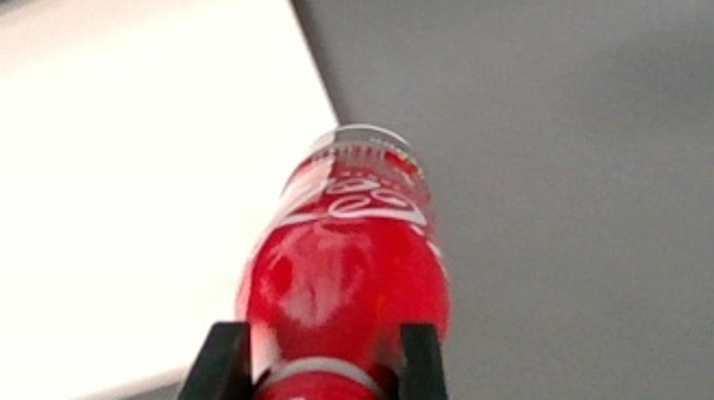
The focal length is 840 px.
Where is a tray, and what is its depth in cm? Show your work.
Location: (48, 166)
Edges: (5, 5), (159, 386)
Apparent size = √((159 − 5)² + (386 − 5)²) = 411 px
True size ≈ 26.9 cm
Distance = focal length × true size ÷ apparent size = 840 × 26.9 ÷ 411 = 55.0 cm
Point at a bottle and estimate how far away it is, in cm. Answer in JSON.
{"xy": [338, 279], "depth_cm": 16.4}
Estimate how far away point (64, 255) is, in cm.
55.1
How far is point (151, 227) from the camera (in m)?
0.54
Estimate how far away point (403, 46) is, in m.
0.50
